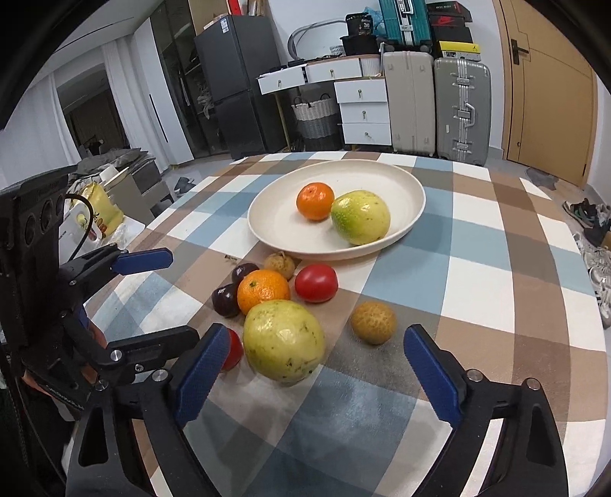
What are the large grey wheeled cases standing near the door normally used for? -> Carrying belongings when travelling
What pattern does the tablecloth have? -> The tablecloth has a checked pattern of blue, brown, white and grey.
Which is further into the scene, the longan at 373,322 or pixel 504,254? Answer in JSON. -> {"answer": "pixel 504,254"}
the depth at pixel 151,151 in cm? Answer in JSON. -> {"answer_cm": 286.6}
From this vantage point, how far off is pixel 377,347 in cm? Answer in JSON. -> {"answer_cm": 16.3}
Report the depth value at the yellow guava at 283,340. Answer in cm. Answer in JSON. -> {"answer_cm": 12.8}
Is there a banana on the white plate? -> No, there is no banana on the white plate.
